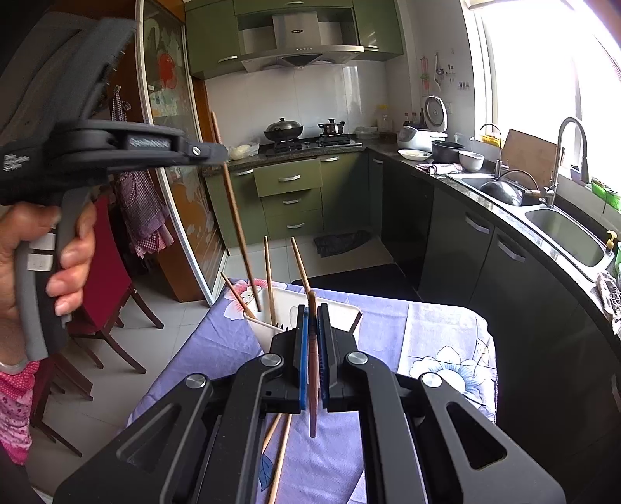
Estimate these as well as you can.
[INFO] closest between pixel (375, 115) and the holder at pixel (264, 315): holder at pixel (264, 315)
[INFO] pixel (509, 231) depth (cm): 55.3
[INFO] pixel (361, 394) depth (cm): 6.6
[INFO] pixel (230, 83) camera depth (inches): 67.5
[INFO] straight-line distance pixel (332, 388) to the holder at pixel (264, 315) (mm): 279
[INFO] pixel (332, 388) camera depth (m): 0.069
